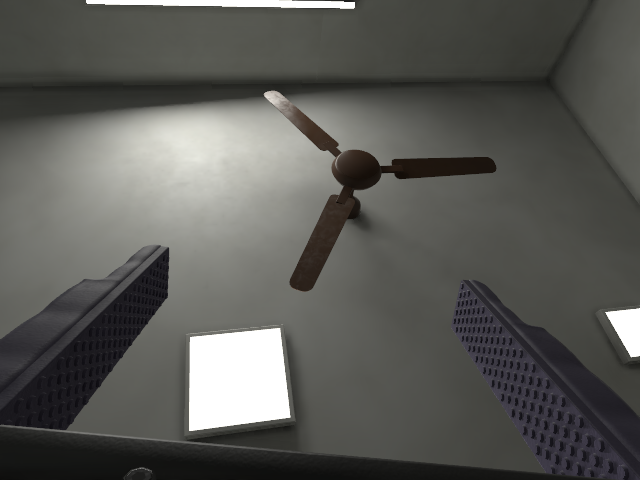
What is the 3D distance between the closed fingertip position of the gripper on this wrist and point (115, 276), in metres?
0.08

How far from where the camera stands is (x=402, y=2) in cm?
222.3

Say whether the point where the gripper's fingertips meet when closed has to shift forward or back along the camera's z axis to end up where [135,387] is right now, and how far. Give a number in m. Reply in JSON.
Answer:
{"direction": "forward", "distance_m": 1.250}

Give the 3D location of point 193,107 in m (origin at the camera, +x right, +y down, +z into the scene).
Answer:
(-0.627, -0.657, 2.293)

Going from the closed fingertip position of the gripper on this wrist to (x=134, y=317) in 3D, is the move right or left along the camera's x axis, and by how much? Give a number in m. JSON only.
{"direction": "left", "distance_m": 0.063}

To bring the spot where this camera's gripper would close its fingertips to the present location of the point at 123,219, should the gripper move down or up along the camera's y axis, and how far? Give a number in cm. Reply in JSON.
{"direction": "up", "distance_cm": 10.3}

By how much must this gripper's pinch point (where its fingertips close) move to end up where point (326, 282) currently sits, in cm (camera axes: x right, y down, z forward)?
(2.7, 14.0, 155.0)

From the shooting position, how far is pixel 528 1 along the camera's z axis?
2.32 m

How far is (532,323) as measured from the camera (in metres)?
1.74

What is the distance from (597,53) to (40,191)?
2.71 m

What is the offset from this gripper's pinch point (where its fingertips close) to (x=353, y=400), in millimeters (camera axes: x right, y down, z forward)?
(111, 499, 1291)

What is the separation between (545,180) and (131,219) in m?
1.88

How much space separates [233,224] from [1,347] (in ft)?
5.88

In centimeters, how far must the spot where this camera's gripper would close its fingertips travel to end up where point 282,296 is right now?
151.3

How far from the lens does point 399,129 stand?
2.34m

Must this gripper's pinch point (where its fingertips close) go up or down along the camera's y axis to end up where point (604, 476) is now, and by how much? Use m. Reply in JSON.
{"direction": "down", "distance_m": 0.032}

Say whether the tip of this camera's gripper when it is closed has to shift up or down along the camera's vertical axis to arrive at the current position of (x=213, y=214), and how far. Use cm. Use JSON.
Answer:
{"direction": "up", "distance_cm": 12.6}

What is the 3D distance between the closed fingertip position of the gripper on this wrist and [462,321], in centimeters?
6.6

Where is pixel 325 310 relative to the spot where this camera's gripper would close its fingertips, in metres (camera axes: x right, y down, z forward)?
(0.022, 0.235, 1.478)

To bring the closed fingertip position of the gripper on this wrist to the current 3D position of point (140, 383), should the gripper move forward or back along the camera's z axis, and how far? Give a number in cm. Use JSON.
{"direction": "forward", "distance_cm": 125.9}
